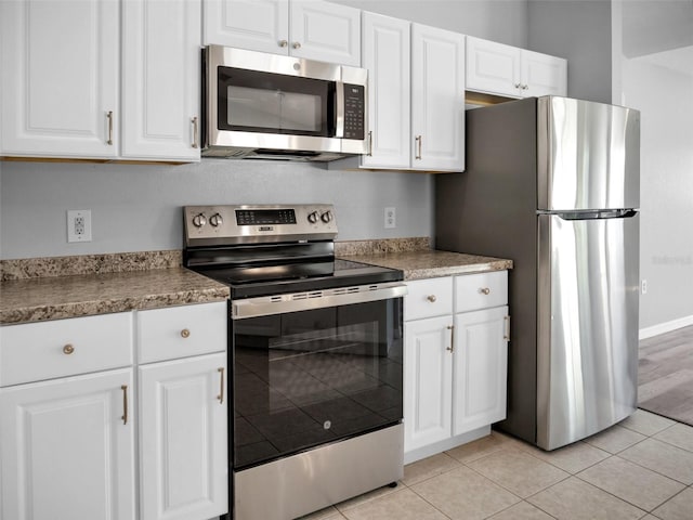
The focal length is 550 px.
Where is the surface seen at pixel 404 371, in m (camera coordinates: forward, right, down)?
(2.31, 0.24, 0.47)

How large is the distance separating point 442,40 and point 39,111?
1815mm

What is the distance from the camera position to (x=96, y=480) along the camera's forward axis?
1.65 m

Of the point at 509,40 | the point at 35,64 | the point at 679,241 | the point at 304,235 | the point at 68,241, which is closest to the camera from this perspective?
the point at 35,64

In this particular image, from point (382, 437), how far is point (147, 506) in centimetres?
92

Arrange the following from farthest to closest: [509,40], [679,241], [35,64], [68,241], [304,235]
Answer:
[679,241] → [509,40] → [304,235] → [68,241] → [35,64]

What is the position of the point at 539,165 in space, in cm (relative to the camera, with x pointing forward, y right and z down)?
(245, 86, -42)

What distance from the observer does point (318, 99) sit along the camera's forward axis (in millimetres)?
2281

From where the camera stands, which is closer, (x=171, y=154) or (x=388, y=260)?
(x=171, y=154)

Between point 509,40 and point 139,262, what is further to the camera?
point 509,40

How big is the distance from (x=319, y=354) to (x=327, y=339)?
6 cm

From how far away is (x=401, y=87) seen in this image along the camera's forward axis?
256cm

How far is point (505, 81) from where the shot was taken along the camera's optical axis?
293cm

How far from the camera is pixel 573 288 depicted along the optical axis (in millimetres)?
2549

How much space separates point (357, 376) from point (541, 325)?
949mm

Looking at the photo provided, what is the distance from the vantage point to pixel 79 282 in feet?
6.41

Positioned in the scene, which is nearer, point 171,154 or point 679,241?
point 171,154

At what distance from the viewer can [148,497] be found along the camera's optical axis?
1.75 metres

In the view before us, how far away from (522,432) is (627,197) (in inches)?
50.7

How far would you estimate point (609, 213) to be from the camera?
2736mm

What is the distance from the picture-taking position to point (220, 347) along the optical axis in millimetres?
1820

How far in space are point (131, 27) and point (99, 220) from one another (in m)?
0.74

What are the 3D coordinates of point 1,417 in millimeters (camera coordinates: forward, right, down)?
(1495, -940, 430)
